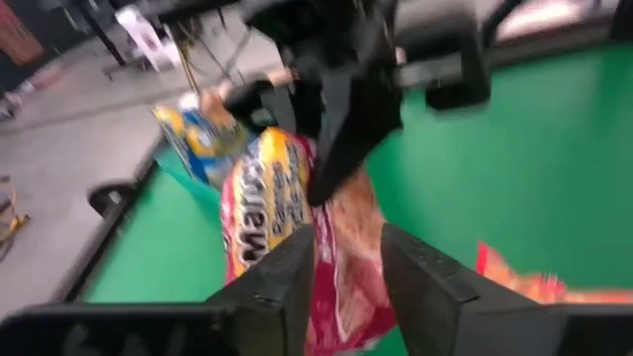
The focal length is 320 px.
Euclidean distance, fingertips → the orange-red Maruchan packet at (541, 287)?
Estimated at 18.7 cm.
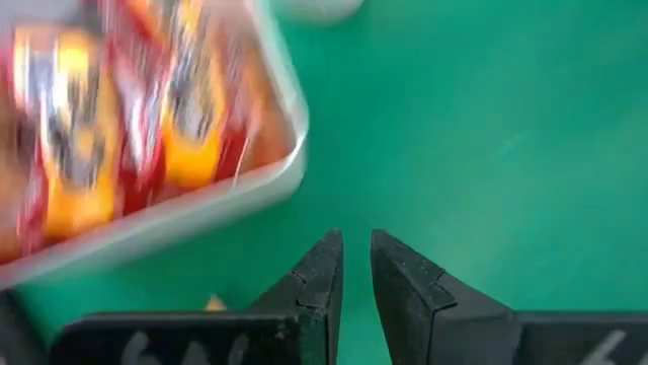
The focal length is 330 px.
Euclidean distance, fingertips → the red Maruchan noodle packet at (62, 85)?
Estimated at 17.4 cm.
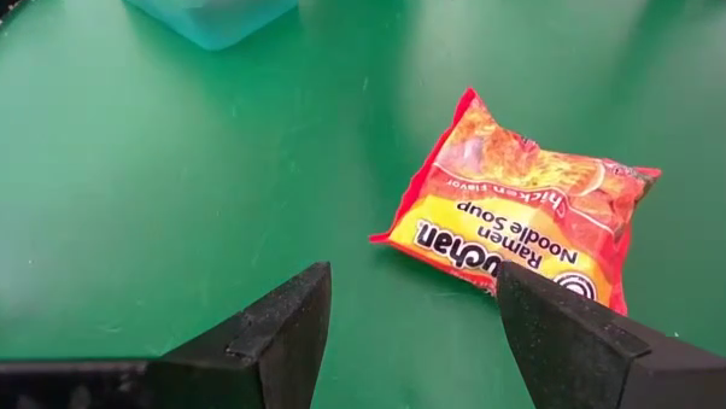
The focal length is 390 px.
Euclidean distance, fingertips → the orange-red Maruchan packet at (509, 200)?
Estimated at 12.6 cm.
